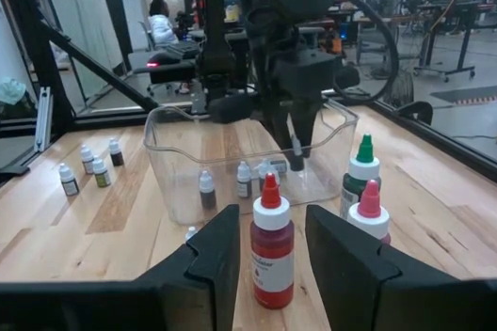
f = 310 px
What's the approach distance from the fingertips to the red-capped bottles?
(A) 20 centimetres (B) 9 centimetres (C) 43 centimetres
(B)
